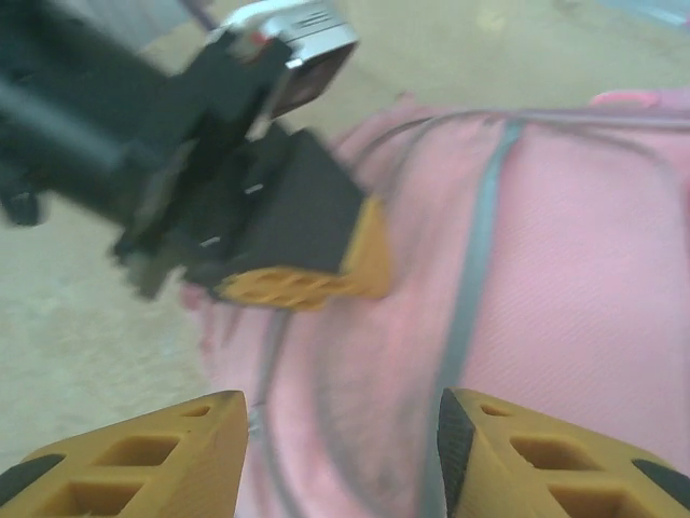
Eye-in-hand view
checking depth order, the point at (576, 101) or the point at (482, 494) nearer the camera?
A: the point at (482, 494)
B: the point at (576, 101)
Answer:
A
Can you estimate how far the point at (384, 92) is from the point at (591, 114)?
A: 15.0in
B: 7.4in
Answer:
B
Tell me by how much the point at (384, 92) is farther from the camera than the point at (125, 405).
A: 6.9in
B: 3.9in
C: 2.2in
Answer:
B
